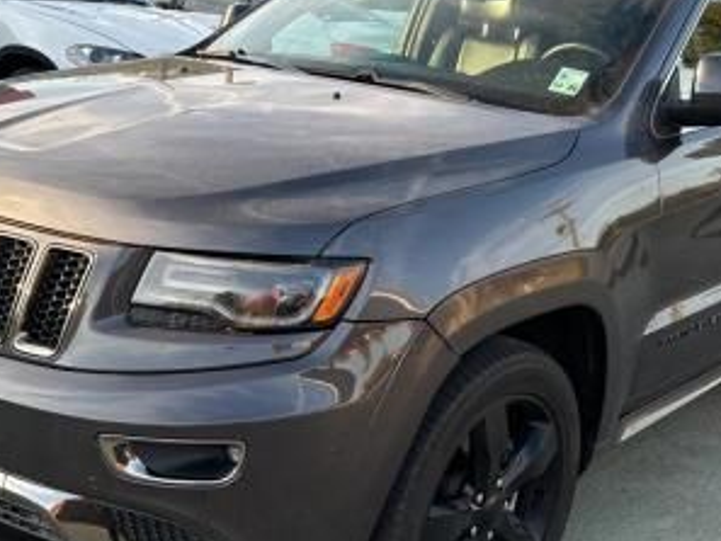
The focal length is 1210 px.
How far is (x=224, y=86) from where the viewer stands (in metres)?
3.34

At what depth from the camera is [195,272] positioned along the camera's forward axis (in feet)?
7.67

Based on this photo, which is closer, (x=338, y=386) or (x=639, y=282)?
(x=338, y=386)

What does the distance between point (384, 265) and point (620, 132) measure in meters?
1.02

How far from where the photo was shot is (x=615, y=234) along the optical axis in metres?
3.00

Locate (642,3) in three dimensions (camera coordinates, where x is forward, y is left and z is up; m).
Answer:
(3.49, -0.82, 0.78)

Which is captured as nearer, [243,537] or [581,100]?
[243,537]

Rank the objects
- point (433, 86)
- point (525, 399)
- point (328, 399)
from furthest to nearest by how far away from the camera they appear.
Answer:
point (433, 86) > point (525, 399) > point (328, 399)

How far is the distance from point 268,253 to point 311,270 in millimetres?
91

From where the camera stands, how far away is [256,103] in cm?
311

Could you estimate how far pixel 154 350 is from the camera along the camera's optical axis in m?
2.29

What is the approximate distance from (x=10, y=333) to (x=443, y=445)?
91 centimetres

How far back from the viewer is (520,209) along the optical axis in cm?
272

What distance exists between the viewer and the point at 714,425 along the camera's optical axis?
4.54 meters

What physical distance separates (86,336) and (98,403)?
0.47 ft

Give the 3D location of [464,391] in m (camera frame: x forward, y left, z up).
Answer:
(2.57, -0.22, -0.26)

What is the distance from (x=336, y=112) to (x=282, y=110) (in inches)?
5.3

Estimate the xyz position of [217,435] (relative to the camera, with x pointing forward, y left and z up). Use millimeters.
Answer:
(2235, 262, -303)

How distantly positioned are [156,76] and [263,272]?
1353 millimetres

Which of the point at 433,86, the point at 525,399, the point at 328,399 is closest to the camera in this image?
the point at 328,399

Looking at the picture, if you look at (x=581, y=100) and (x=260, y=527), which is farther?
(x=581, y=100)

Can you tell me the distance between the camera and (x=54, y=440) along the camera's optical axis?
2.30 m

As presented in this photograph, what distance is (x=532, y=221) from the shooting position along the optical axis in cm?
273
